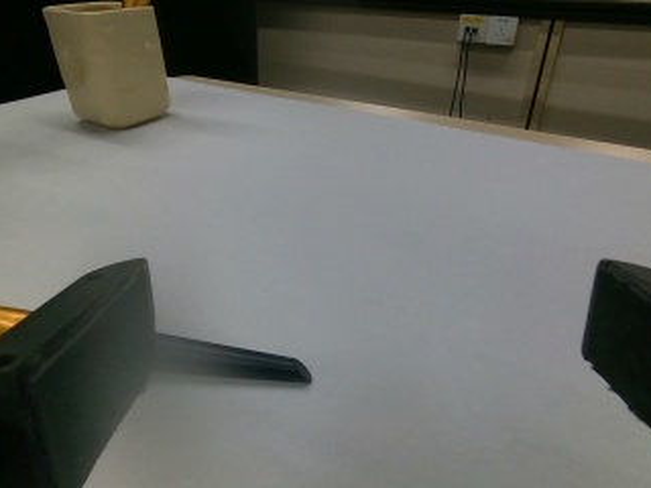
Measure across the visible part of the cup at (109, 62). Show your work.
Real size ≈ 9.7 cm
Endpoints: (61, 72), (161, 52)
Apparent size = √((161 − 61)² + (72 − 52)²) = 102 px
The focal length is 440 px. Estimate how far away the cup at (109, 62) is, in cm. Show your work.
Depth = focal length × real size / apparent size = 440 × 9.7 / 102 = 41.8 cm
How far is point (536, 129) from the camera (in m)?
1.454
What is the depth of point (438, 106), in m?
1.557
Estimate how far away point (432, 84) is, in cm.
152.7
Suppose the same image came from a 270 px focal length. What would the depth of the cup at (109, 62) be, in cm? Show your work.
Depth = focal length × real size / apparent size = 270 × 9.7 / 102 = 25.7 cm
